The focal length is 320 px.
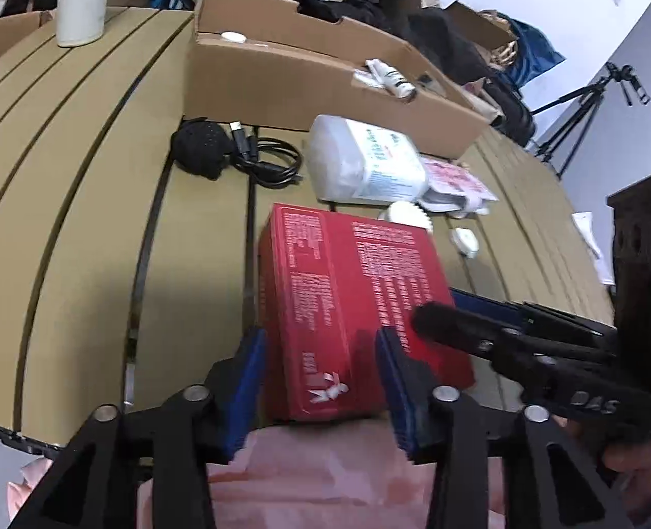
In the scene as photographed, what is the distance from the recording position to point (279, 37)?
335 millimetres

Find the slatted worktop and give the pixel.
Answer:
[41, 214]

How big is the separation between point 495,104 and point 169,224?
817mm

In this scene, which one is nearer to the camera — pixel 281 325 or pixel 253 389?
pixel 253 389

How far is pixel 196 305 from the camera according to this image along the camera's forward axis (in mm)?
147

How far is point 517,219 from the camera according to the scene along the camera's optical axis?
1.217 ft

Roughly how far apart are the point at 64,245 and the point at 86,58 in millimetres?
240

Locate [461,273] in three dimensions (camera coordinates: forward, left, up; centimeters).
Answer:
(24.4, -11.3, -0.8)

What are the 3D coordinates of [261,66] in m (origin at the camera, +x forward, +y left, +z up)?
(0.186, 0.044, 0.138)

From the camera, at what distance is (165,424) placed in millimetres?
62

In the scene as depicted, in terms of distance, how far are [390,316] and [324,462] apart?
0.244ft

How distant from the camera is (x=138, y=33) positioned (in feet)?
0.831

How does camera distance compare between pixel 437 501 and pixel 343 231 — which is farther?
pixel 343 231

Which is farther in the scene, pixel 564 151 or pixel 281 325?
pixel 564 151

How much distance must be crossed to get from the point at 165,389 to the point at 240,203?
0.394ft

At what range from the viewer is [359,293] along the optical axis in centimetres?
14.8

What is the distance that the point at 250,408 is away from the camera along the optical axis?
0.280ft

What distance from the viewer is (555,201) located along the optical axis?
0.537 metres
